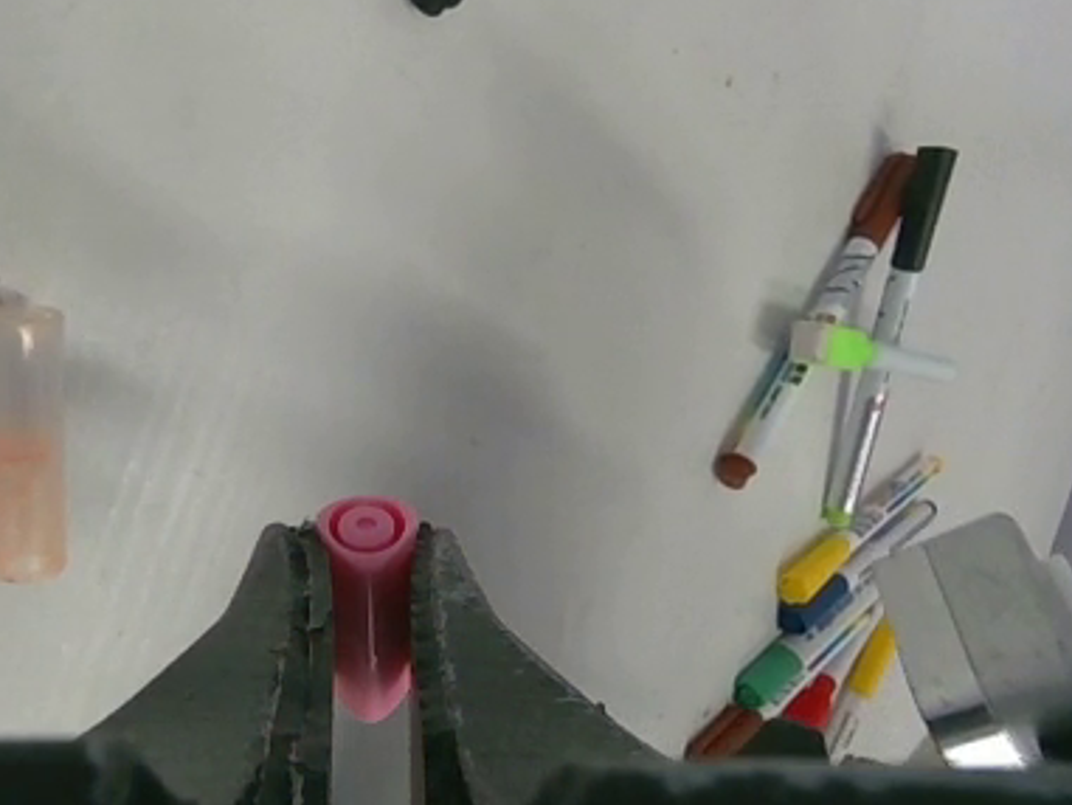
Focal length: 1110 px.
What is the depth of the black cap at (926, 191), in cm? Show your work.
Actual span ≈ 3.9 cm
Opposite edges: (906, 267), (938, 148)
Span in the image = √((938 − 906)² + (267 − 148)²) = 123 px
Depth = focal length × actual span / span in the image = 1110 × 3.9 / 123 = 35.2 cm
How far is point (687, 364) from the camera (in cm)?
30.7
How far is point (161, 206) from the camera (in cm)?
17.0
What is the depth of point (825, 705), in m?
0.438
